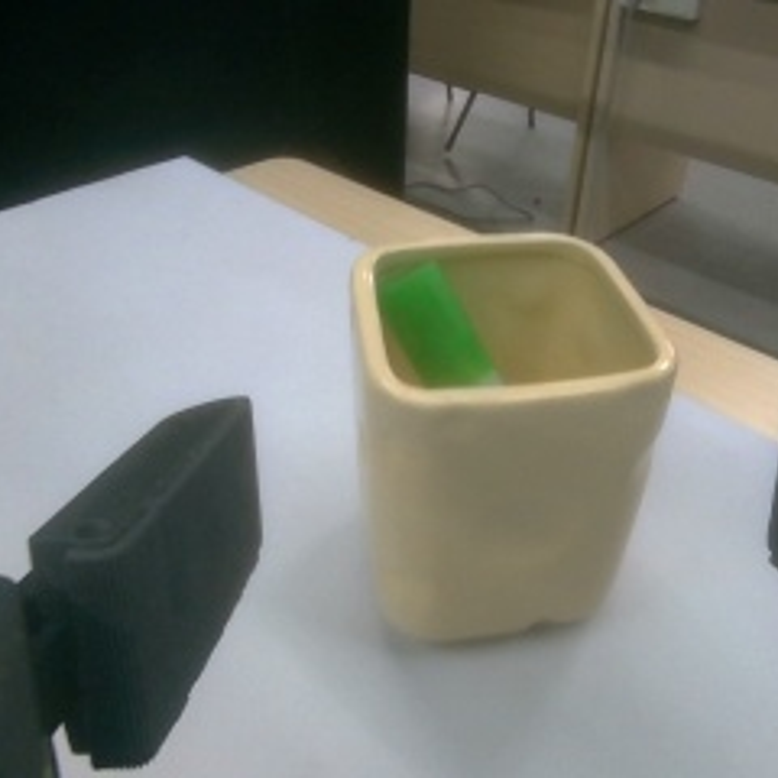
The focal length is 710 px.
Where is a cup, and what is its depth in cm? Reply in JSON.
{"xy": [513, 452], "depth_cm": 17.9}
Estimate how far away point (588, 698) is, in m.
0.234
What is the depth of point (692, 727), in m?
0.228
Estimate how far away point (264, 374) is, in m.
0.353
